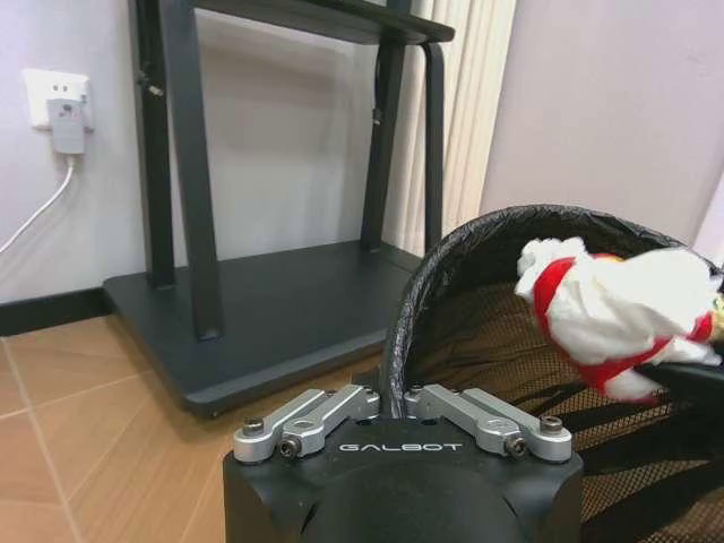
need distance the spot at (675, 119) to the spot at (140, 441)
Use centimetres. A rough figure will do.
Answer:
126 cm
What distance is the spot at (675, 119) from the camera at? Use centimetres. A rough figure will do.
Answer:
103 cm
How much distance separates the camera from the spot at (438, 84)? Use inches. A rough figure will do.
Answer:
36 in
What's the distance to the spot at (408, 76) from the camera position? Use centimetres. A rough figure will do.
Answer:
106 cm
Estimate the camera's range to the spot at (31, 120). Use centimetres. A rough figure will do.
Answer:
69 cm
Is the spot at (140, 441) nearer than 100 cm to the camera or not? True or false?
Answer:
true
